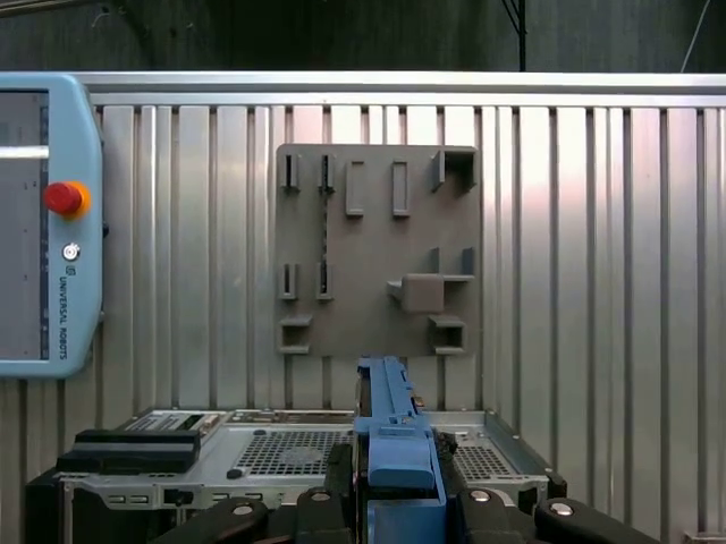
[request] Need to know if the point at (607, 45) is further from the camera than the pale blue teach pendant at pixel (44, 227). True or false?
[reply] True.
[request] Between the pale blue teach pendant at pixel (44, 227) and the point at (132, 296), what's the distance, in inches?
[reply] 4.0 in.
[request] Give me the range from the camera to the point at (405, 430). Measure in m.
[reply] 0.147 m.
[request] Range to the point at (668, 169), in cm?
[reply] 47.2 cm.
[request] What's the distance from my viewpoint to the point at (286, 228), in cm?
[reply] 45.8 cm.
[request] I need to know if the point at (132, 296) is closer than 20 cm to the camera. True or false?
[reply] False.
